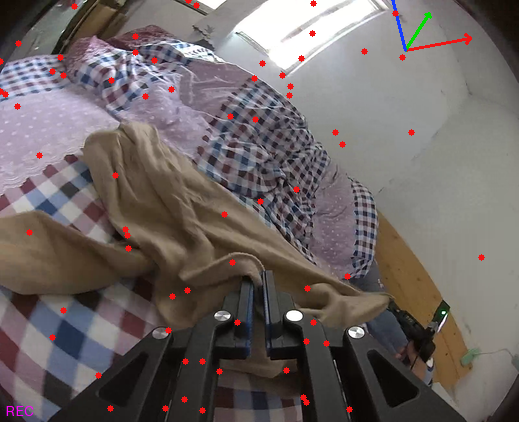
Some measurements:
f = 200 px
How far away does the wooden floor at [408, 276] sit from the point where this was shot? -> 35.1 inches.
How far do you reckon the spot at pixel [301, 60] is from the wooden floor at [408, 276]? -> 56.6 inches.
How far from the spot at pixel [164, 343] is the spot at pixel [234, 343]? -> 1.0 inches.
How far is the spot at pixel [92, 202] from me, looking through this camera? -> 7.5 inches.
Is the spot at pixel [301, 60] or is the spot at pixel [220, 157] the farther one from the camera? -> The spot at pixel [301, 60].
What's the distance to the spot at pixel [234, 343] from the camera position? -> 2.5 inches.
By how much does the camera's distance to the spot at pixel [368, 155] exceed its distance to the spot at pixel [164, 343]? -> 46.7 inches.
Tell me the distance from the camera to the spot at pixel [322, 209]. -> 33.2 inches.
